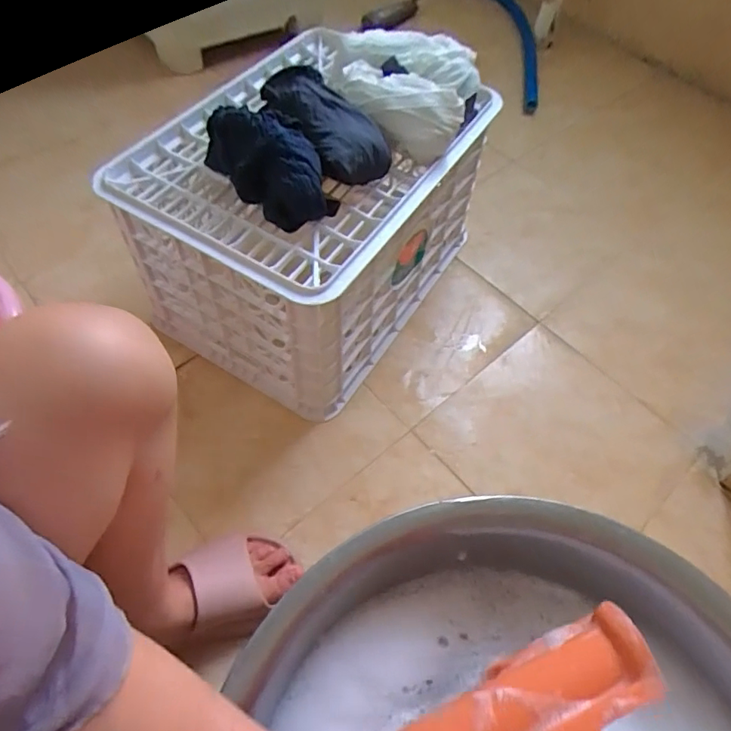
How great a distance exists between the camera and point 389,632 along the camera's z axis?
0.545 meters

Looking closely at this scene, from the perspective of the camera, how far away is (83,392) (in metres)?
0.275

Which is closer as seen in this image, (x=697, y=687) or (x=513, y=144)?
(x=697, y=687)

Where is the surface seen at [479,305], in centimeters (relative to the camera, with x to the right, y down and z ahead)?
(18.8, -9.9, 84.5)

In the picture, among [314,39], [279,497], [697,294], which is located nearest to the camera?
[279,497]

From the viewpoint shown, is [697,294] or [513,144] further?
[513,144]

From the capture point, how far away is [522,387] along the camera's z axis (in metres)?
0.777

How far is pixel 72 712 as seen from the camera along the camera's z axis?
27.0 centimetres

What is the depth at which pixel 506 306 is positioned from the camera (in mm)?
864

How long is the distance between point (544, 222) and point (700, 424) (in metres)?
0.465

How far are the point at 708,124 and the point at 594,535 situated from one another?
1.170 m

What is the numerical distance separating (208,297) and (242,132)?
0.200m

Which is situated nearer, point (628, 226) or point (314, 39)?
point (314, 39)

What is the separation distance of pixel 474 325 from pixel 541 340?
4.37 inches

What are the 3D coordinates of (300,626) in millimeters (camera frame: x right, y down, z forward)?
(-59, 238, 466)

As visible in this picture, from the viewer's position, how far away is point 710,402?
781 millimetres

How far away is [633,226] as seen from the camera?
3.484ft

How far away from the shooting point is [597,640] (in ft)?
1.166

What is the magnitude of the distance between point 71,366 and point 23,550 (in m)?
0.095

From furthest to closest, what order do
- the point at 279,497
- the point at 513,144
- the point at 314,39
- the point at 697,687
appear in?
the point at 513,144, the point at 314,39, the point at 279,497, the point at 697,687

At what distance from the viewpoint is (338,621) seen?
0.530m

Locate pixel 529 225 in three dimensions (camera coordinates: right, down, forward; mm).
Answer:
(322, -274, 1002)

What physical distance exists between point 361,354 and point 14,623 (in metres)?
0.524
